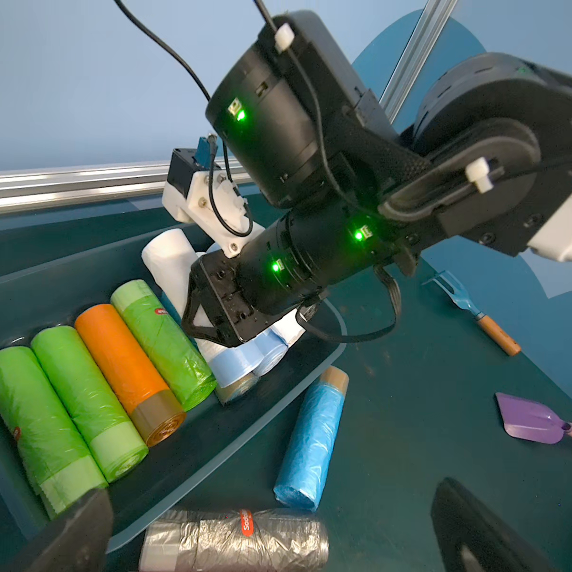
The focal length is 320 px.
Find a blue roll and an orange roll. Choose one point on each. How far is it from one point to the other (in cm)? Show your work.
Blue roll: at (303, 471), depth ~ 30.6 cm
Orange roll: at (141, 390), depth ~ 29.6 cm
Difference in the image plane ~ 16.8 cm
Depth difference = 30.6 - 29.6 = 1.0 cm
Distance = sqrt(difference in the image plane**2 + depth difference**2) = sqrt(16.8**2 + 1.0**2) = 16.8 cm
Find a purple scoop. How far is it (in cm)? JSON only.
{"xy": [532, 422], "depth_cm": 46.8}
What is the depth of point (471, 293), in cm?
65.5
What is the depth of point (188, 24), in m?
0.381
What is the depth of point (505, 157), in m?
0.120
